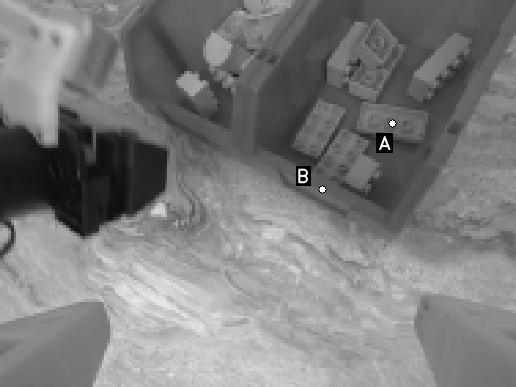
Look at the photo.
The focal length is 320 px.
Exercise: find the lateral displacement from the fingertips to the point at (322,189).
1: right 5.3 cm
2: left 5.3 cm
1
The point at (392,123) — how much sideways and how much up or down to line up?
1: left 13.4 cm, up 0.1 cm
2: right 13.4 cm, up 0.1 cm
2
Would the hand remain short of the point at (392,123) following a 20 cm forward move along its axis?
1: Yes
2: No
1
